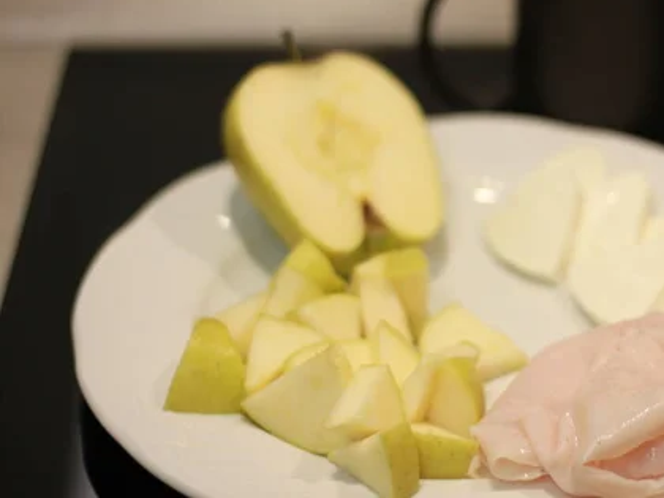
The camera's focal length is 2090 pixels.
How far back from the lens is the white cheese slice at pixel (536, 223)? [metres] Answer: 0.725
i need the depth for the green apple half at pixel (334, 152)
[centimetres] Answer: 72.6
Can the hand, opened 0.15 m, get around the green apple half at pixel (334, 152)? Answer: Yes.
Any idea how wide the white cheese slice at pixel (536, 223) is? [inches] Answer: 1.1
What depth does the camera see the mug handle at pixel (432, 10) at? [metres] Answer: 0.792
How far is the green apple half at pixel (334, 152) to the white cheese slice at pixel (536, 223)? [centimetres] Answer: 7.4
